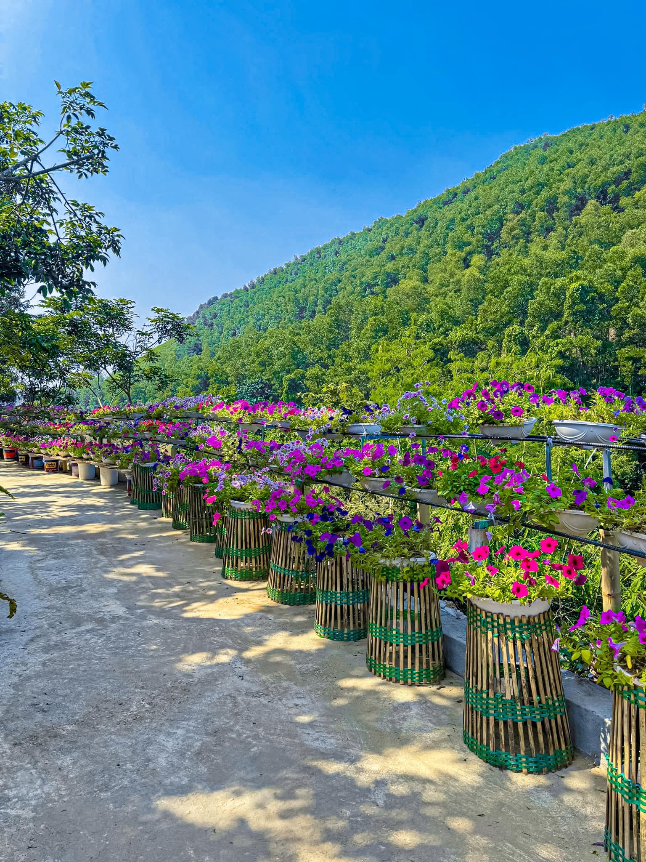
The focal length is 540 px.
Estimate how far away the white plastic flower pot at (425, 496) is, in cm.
315.6
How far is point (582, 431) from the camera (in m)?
2.31
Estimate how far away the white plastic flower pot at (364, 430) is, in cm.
410.2
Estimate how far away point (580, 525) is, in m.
2.25
